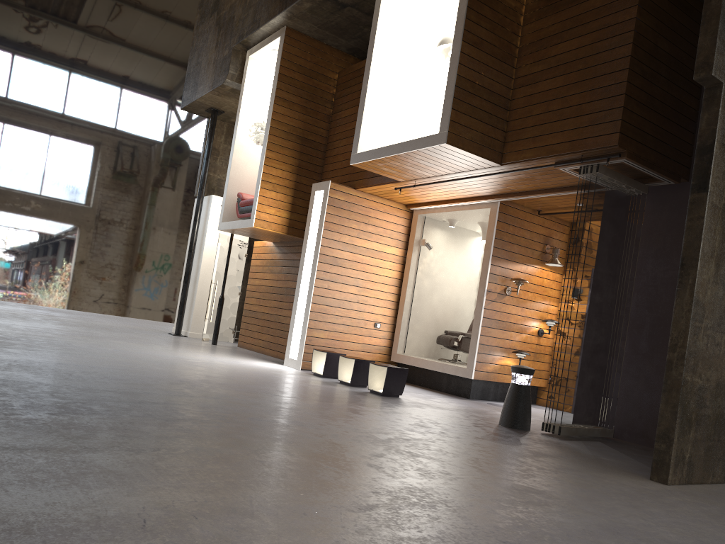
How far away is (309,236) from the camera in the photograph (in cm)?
1039

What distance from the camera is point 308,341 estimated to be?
396 inches

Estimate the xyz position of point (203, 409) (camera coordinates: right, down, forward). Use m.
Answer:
(-1.28, 0.85, 5.05)

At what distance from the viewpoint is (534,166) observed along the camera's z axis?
7513 mm

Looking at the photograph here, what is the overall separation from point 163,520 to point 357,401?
4.77 metres

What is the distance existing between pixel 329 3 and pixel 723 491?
28.0ft

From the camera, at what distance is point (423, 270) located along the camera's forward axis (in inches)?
436

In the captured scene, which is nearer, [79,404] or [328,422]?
[79,404]

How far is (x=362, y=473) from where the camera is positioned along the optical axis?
3706 millimetres

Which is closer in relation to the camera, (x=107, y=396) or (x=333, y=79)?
(x=107, y=396)

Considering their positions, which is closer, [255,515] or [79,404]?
[255,515]

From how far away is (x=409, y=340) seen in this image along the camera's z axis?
10997 mm

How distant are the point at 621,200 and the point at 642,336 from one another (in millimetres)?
1627

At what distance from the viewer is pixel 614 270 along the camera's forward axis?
708cm

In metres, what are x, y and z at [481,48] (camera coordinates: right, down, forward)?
(1.41, -3.01, 7.41)

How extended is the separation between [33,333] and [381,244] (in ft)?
18.2

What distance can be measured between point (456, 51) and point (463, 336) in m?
4.84

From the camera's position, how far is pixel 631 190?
717 cm

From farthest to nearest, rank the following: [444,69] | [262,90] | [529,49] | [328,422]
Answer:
[262,90], [444,69], [529,49], [328,422]

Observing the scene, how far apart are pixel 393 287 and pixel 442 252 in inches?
46.2

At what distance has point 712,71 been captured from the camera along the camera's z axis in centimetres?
489

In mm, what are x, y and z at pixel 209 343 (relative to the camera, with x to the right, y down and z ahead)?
(-3179, 825, 13006)

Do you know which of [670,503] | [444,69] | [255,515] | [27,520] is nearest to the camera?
[27,520]
